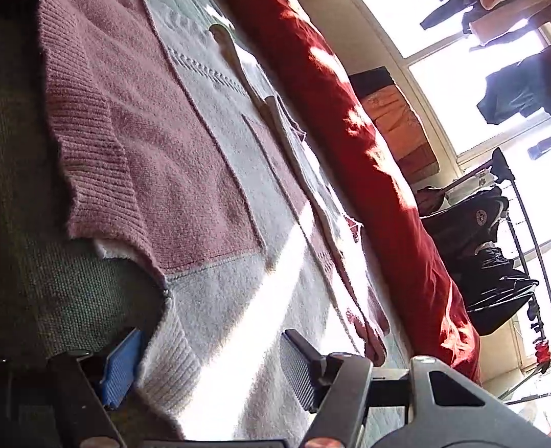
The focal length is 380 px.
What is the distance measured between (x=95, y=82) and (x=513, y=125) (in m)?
2.799

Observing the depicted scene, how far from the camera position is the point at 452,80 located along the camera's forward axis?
2.371 meters

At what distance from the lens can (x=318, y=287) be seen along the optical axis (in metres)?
0.353

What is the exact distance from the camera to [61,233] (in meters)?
0.140

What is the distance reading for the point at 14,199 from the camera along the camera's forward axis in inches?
5.00

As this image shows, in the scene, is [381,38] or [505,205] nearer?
[505,205]

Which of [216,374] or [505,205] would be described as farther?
[505,205]

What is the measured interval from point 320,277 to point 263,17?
75.3 cm

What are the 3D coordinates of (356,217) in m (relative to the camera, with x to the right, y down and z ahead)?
(0.175, -0.015, 0.817)

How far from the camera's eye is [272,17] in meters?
0.860

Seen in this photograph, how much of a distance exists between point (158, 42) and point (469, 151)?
2.595 metres

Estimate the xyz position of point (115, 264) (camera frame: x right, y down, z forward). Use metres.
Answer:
(-0.071, 0.018, 0.159)

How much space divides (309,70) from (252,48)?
14.7 centimetres

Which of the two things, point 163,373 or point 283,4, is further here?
point 283,4

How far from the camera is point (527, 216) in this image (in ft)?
5.567

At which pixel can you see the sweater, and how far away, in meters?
(175, 163), 0.227 meters

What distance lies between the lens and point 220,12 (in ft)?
2.320

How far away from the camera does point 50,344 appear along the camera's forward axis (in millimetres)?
119
